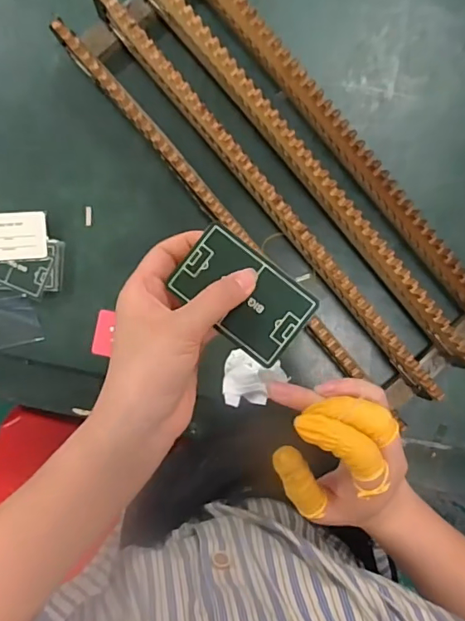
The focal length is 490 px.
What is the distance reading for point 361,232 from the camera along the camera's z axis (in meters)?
0.534

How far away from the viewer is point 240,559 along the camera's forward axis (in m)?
0.322

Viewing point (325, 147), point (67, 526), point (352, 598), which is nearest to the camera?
point (352, 598)

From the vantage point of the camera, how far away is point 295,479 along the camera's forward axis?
11.31 inches

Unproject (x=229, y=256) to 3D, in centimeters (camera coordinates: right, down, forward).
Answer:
(-0.1, -3.3, 30.5)

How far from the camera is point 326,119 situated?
0.540m

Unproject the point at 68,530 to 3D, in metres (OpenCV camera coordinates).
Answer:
(-0.093, 0.127, 0.287)

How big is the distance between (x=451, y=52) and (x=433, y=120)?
8.3 cm

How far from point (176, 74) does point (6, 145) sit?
22.3 centimetres

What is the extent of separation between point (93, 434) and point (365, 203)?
44.5 centimetres

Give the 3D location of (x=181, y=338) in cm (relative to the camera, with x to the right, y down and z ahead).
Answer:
(-2.7, 1.6, 27.2)

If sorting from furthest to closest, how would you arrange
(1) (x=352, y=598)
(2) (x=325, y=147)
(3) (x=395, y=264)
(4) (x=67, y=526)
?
(2) (x=325, y=147)
(3) (x=395, y=264)
(4) (x=67, y=526)
(1) (x=352, y=598)

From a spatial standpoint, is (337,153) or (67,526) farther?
(337,153)

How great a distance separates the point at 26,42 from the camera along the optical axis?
592 millimetres

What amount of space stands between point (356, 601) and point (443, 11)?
0.647 m

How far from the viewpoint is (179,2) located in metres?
0.538

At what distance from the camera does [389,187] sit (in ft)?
1.733

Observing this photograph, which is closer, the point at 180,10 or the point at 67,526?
the point at 67,526

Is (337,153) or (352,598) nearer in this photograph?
(352,598)

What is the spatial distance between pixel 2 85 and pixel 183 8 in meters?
0.230

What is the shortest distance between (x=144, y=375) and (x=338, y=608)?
0.545 ft

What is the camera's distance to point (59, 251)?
1.970 feet

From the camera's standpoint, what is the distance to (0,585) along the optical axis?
0.278 metres
